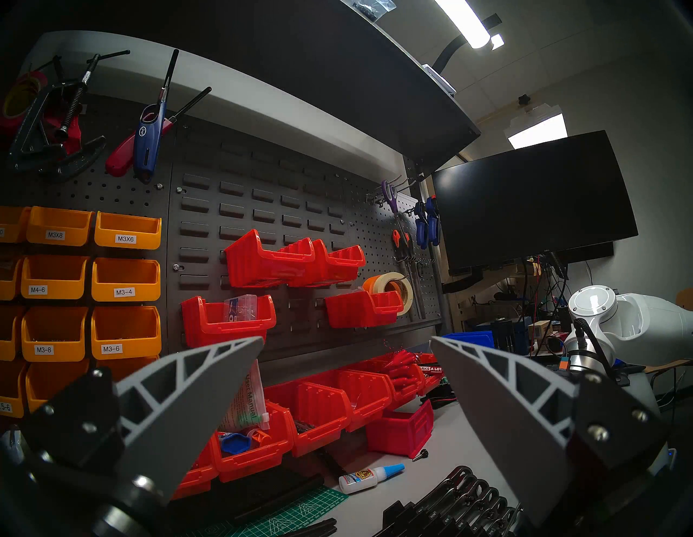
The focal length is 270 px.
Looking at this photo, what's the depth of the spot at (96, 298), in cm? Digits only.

29.1

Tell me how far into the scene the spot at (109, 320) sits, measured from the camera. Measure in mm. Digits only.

334

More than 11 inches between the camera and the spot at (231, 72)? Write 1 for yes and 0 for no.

1

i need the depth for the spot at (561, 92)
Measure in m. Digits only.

1.547

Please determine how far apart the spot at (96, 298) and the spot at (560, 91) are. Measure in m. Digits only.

2.659

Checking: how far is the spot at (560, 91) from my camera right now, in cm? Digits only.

155.0

